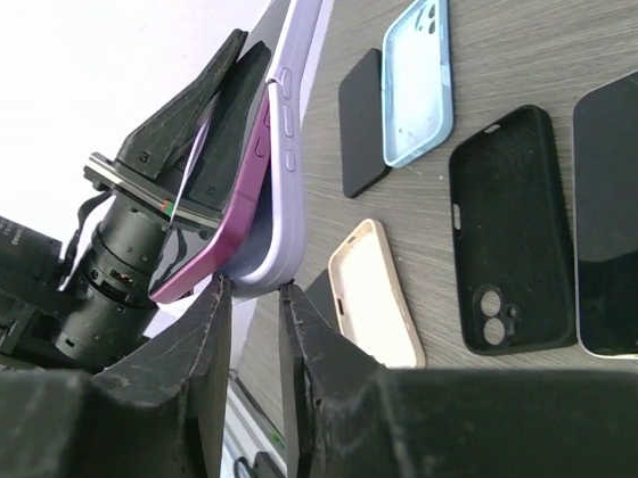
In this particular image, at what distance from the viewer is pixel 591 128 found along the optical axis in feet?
0.947

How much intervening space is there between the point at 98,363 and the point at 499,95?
319 millimetres

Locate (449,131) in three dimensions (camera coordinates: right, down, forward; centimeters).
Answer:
(9.9, -8.3, 39.2)

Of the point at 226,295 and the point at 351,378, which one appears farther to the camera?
the point at 226,295

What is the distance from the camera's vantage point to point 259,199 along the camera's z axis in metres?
0.156

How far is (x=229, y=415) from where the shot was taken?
2.121 feet

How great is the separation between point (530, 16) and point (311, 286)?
12.09 inches

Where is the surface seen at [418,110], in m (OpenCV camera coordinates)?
(0.083, -0.109, 0.429)

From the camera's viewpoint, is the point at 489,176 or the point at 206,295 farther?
the point at 489,176

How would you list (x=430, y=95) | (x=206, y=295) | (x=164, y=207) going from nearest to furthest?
1. (x=206, y=295)
2. (x=164, y=207)
3. (x=430, y=95)

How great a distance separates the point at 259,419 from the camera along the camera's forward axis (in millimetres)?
574

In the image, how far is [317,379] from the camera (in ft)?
0.251

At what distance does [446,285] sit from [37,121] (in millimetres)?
514

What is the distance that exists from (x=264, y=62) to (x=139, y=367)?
168 millimetres

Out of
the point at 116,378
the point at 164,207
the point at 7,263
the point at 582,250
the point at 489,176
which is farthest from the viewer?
the point at 489,176

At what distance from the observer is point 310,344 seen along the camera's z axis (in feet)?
0.313

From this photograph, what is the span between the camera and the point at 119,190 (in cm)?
22.5

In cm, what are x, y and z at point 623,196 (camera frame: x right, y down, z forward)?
(15.2, -2.1, 26.4)

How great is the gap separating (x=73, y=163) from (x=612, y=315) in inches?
22.94

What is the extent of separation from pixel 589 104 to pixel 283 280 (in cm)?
23.7

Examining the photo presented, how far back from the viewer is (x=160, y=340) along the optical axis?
0.308 ft

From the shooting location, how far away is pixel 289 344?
9.6cm

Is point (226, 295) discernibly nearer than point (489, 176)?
Yes
